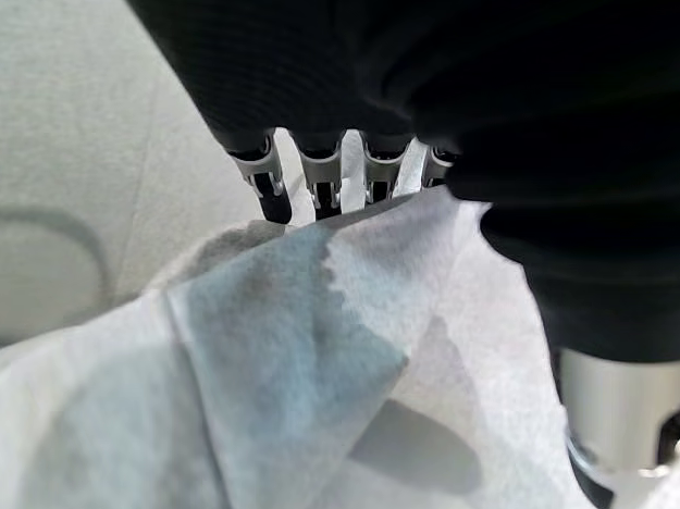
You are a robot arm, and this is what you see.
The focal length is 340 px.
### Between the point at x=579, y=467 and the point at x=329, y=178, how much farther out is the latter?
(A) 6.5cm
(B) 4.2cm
(A)

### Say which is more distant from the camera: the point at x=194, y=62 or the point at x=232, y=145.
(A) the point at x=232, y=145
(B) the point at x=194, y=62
(A)

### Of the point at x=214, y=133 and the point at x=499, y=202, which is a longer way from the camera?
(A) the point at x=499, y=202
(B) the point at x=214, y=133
(B)

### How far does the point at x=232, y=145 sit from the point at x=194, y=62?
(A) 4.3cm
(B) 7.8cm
(A)

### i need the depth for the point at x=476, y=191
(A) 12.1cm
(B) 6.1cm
(B)

